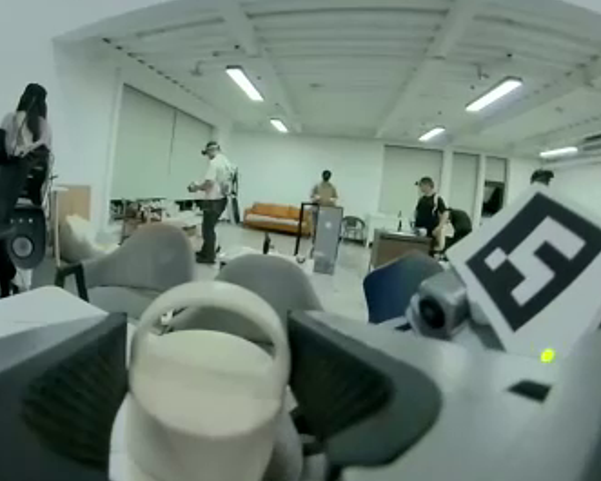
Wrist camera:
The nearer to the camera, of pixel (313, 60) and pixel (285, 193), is pixel (313, 60).
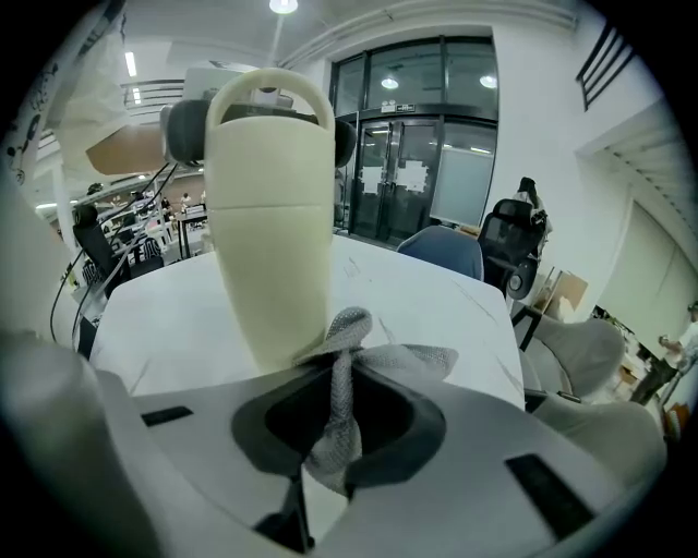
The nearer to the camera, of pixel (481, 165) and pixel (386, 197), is pixel (481, 165).
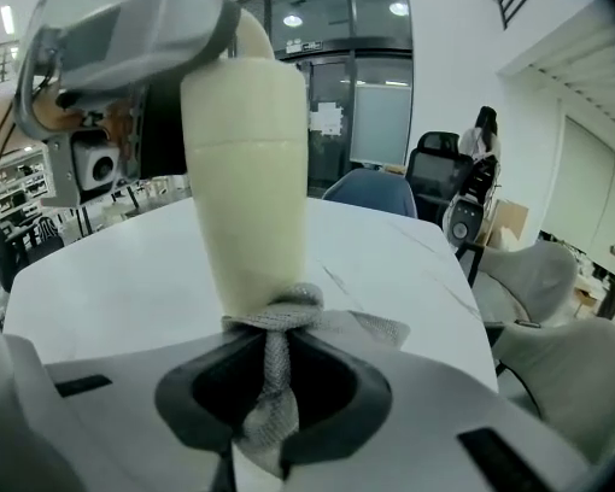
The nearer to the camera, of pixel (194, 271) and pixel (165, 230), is pixel (194, 271).
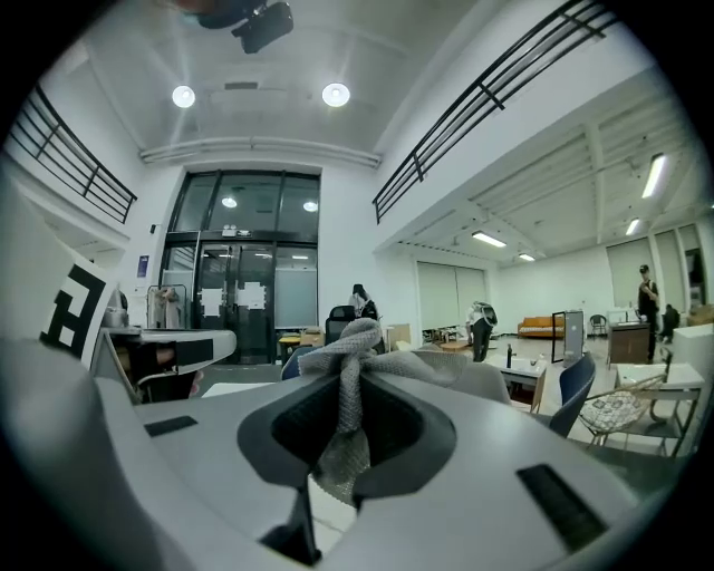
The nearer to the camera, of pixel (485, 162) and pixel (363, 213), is pixel (485, 162).
